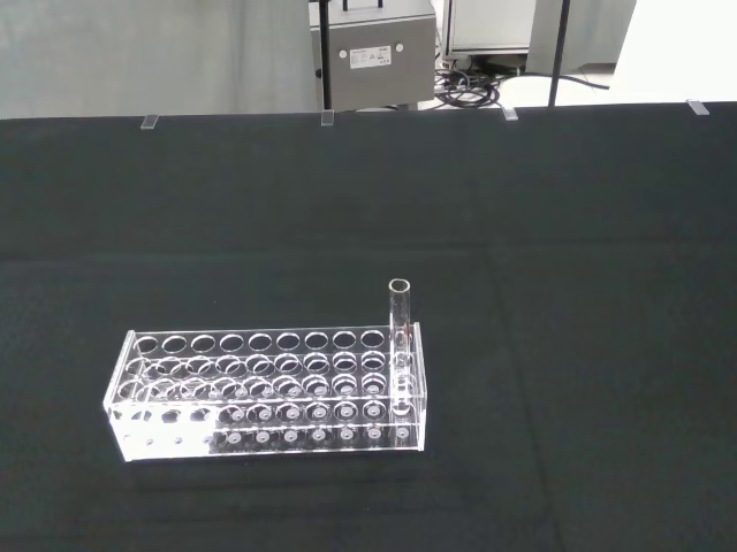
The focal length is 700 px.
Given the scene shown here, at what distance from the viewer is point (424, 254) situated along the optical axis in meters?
0.799

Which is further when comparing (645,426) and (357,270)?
(357,270)

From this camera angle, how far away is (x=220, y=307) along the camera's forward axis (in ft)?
2.391

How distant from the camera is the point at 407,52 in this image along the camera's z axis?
5.958ft

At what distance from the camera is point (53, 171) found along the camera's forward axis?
0.925 metres

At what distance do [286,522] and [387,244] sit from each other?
362mm

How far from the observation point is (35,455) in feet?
1.939

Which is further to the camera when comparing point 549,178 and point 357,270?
point 549,178

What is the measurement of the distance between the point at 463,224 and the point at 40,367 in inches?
18.88

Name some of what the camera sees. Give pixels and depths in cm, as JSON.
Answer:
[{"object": "grey box", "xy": [377, 52], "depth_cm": 178.6}, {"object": "test tube", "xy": [400, 312], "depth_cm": 54.5}, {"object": "rack", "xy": [268, 392], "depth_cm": 58.7}]

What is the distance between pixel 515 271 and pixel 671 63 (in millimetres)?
1059

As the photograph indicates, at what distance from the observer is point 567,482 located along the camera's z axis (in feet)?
1.883

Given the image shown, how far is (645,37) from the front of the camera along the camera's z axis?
5.268 feet

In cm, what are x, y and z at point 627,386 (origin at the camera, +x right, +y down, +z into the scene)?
(23.4, 10.1, 65.1)

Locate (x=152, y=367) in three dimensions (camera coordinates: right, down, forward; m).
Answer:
(-0.192, 0.079, 0.620)

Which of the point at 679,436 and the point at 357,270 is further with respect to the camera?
the point at 357,270

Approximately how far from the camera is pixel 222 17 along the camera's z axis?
4.954 feet

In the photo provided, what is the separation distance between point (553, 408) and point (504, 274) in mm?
188
